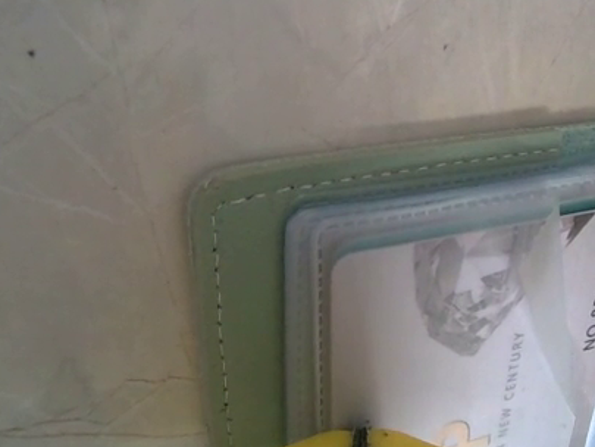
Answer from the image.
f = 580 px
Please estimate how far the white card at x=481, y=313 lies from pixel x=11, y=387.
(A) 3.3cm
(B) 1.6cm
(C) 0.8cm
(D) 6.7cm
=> D
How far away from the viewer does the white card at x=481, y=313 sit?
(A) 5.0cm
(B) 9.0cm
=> B
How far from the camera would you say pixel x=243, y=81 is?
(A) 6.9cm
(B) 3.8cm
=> A
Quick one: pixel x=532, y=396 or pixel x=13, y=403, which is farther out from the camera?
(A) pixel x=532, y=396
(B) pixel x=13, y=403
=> A
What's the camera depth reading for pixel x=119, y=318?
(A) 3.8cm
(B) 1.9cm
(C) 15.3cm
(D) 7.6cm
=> D
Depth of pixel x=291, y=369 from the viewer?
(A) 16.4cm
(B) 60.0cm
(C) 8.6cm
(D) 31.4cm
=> C
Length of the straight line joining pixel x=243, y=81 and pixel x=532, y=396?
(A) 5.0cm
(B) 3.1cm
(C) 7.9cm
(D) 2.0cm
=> C
